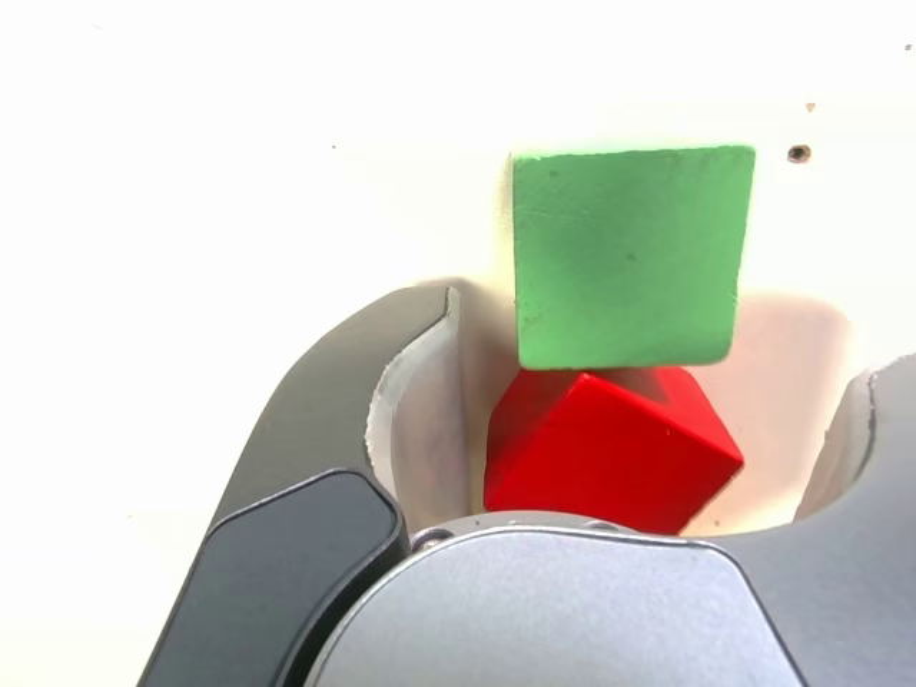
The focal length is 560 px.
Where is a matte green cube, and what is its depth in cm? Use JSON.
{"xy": [631, 236], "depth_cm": 9.6}
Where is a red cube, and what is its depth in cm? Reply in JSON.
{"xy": [624, 447], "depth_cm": 11.2}
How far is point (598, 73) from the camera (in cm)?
12.4
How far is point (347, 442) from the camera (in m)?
0.08
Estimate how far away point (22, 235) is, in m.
0.15
